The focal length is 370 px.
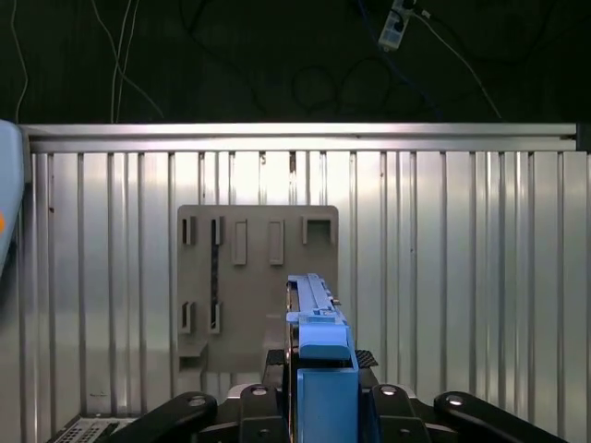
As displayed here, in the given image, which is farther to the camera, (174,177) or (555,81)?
(555,81)

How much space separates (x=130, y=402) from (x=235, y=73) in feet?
3.756

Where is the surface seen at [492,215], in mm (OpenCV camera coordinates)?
(264, -15, 483)

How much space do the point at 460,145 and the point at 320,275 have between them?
0.825 feet

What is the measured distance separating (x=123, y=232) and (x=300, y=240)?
0.763 feet

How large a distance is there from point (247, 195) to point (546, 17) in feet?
4.862

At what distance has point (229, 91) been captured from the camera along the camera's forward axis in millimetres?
1313

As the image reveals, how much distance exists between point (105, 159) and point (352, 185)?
1.068 feet

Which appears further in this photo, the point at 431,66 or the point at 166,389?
the point at 431,66

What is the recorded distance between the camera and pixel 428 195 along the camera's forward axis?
483 millimetres

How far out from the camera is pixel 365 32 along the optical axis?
4.284 ft

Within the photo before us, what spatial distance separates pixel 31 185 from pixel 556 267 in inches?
27.66

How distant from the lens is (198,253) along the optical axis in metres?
0.469

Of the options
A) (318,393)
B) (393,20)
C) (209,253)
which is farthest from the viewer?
(393,20)

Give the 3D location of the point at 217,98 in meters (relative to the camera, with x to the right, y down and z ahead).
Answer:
(-0.275, -0.464, 1.314)

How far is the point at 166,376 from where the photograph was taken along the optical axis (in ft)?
1.570

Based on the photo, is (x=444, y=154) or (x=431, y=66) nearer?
(x=444, y=154)

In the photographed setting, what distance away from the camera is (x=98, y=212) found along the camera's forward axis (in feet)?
1.566

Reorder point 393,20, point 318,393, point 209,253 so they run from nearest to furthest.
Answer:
point 318,393, point 209,253, point 393,20

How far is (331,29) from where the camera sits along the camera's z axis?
4.284 ft

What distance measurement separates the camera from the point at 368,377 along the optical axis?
0.429 ft

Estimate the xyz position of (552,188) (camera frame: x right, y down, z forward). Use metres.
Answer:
(0.346, -0.051, 0.484)

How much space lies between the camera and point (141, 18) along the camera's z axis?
4.298 ft
